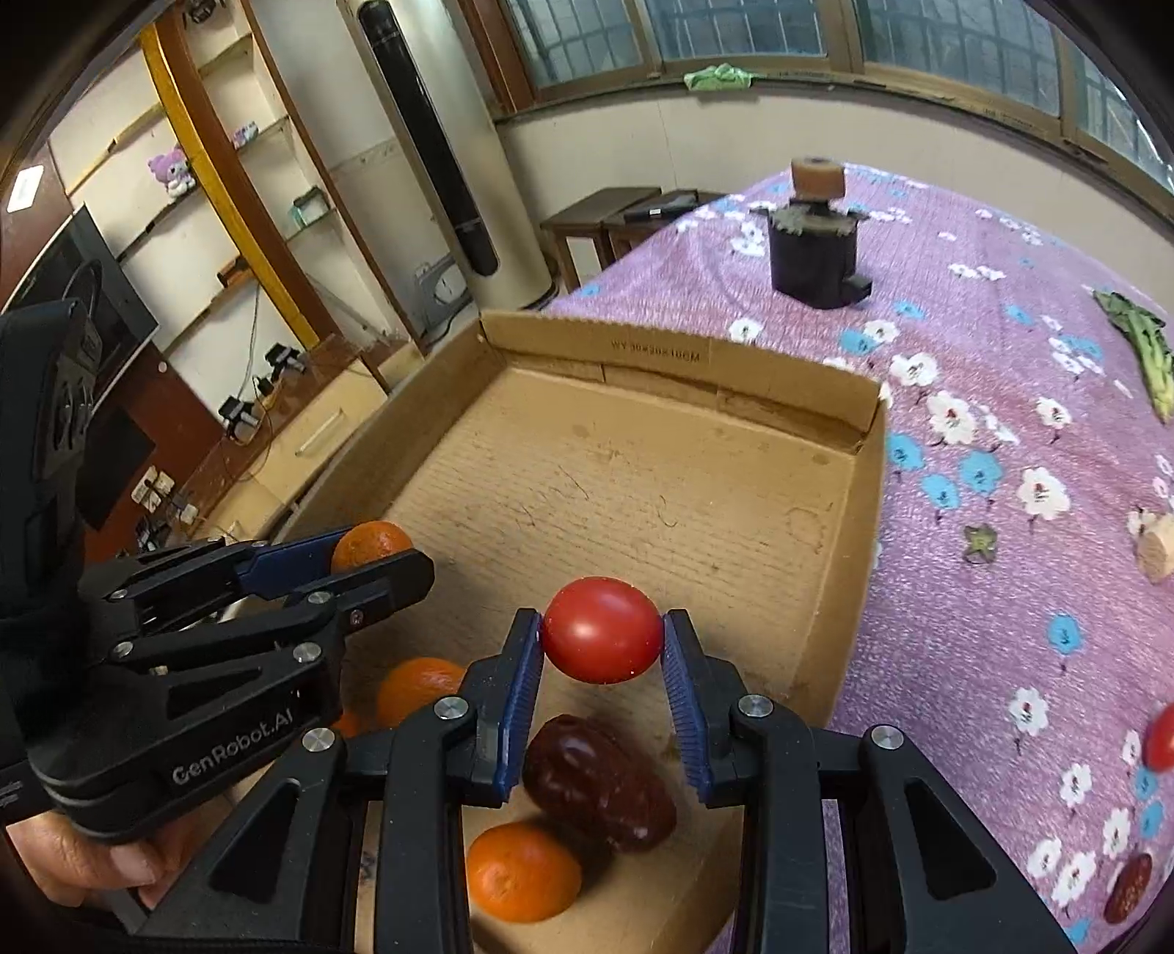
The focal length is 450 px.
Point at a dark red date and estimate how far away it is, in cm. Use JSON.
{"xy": [599, 782], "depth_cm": 10.1}
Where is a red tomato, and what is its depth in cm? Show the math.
Pixel: (602, 630)
Opposite edges: (541, 630), (663, 630)
Size in pixels = 663 − 541 = 122 px
Physical size ≈ 3.1 cm
Depth = focal length × physical size / size in pixels = 450 × 3.1 / 122 = 11.4 cm
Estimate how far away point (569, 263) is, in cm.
137.6
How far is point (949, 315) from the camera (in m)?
0.208
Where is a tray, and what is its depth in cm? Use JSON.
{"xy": [874, 470], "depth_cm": 13.6}
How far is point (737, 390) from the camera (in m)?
0.184
